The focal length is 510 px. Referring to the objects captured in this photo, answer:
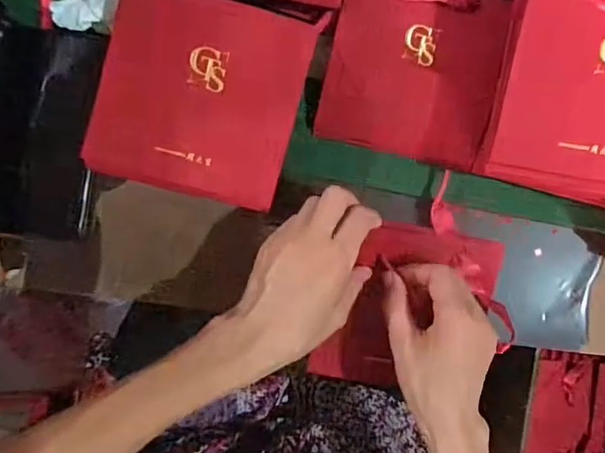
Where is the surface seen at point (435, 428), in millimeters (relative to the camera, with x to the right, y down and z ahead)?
(94, 141, 352)

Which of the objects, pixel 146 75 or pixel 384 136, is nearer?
pixel 146 75

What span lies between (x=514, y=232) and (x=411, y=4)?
215 mm

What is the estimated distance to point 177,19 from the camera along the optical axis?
0.377 m

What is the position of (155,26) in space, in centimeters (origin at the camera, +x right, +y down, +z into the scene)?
(-10.3, -14.4, 37.8)

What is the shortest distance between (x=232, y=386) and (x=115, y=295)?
159mm

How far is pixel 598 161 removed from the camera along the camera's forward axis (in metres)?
0.358

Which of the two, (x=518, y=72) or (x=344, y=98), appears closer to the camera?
(x=518, y=72)

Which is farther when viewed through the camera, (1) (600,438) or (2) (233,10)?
(1) (600,438)

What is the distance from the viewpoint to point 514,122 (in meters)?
0.378

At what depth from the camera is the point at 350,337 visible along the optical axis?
1.432ft

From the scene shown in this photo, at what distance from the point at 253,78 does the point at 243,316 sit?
0.570 feet

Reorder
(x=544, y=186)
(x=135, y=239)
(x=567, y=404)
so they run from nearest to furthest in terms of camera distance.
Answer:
(x=544, y=186)
(x=135, y=239)
(x=567, y=404)

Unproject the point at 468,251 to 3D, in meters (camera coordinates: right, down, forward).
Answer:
(0.135, 0.020, 0.398)

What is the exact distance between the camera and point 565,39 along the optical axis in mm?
330

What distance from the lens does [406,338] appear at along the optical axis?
1.220 feet

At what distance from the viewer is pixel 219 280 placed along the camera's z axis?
1.468 ft

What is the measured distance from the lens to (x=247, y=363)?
1.117 feet

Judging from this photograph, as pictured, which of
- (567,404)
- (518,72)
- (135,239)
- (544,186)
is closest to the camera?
(518,72)

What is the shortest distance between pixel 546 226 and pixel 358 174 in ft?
0.569

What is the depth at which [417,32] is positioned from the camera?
1.305ft

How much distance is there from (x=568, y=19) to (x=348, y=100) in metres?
0.178
